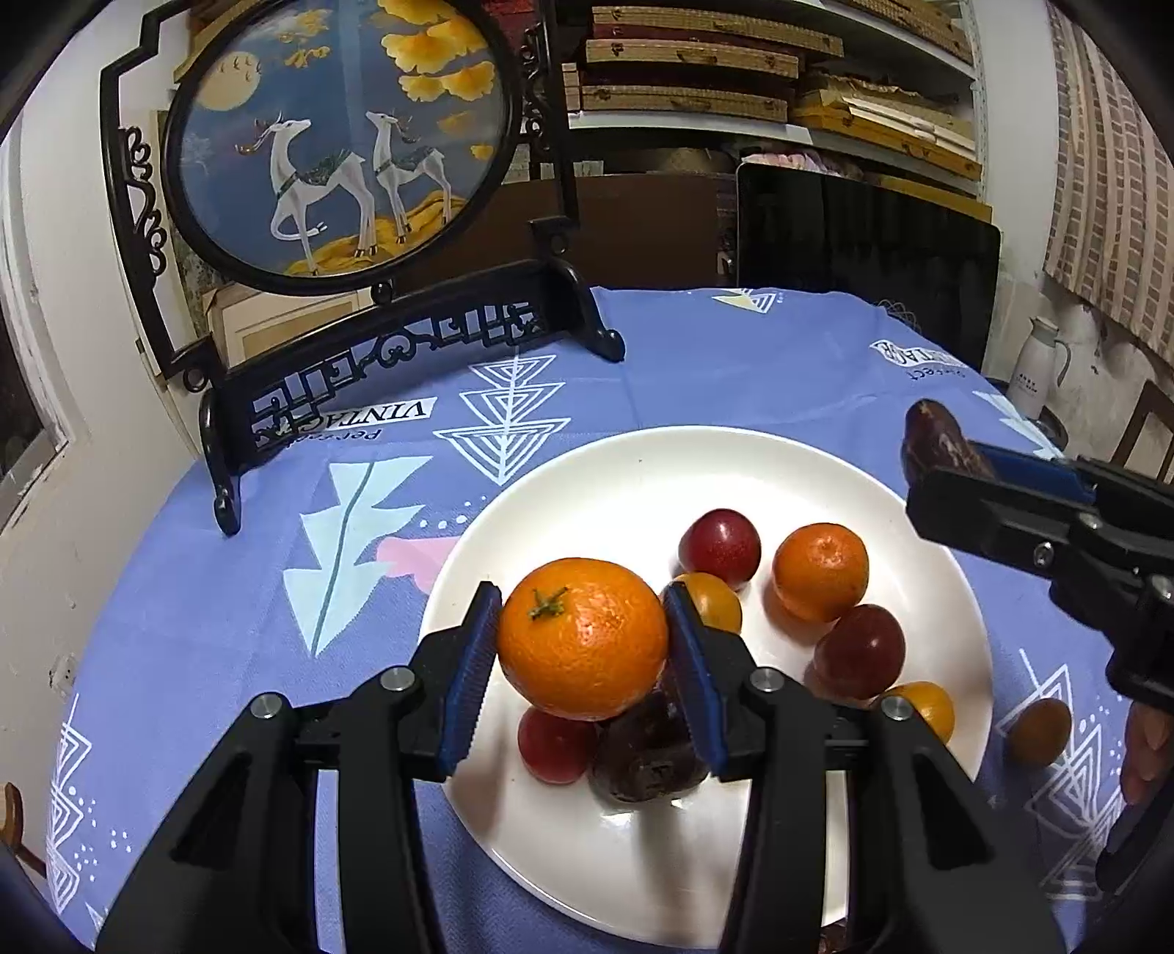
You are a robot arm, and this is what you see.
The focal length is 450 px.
> width check, the orange fruit near column 580, row 630 vs 9 centimetres: is it wider
Return a boolean.
false
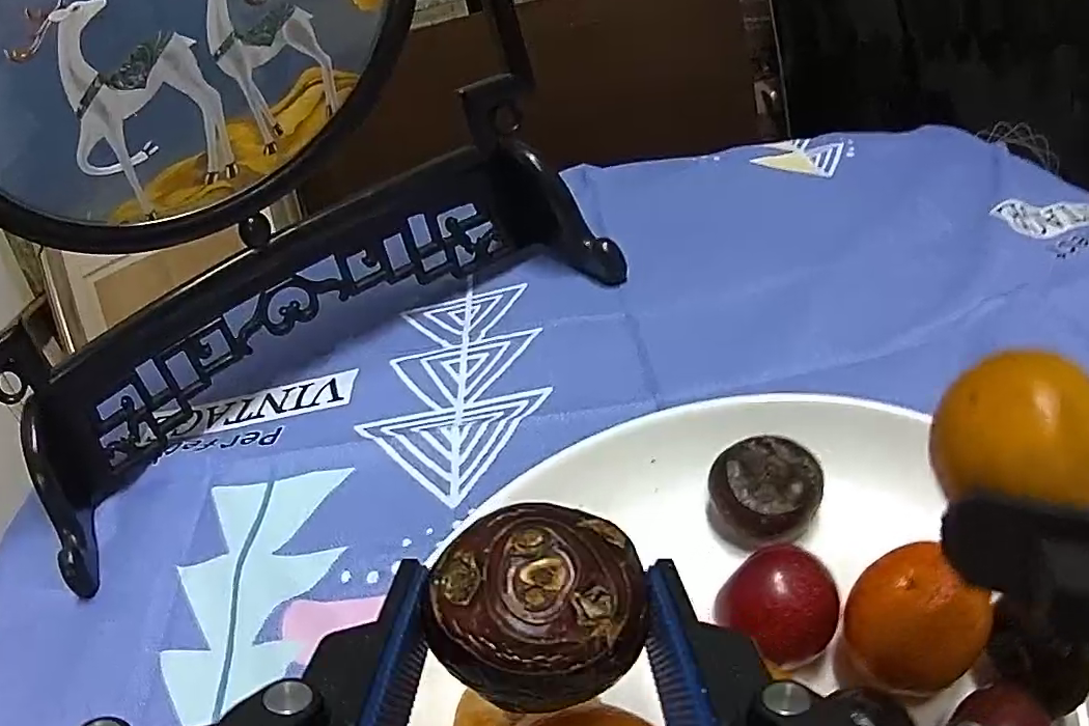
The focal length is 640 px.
> width check, the dark brown fruit near column 540, row 592 vs 8 centimetres: is it wider
Return a boolean.
false
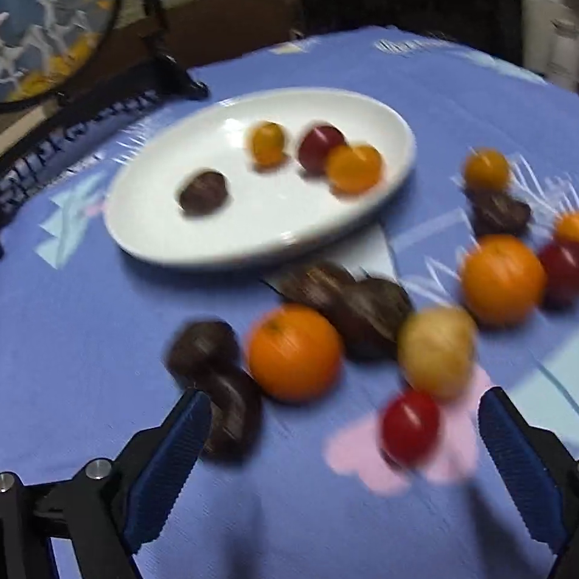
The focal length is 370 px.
> width check, the orange near column 293, row 348 vs 6 centimetres: is it wider
Return a boolean.
false
